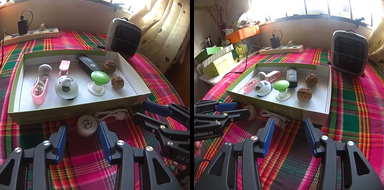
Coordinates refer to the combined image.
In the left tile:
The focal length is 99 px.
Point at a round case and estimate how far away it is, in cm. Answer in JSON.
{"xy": [87, 125], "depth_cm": 12.3}
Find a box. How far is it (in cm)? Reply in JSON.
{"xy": [51, 113], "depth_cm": 11.4}
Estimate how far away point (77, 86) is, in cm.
16.8
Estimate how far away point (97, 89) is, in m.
0.18
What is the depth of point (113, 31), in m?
0.24
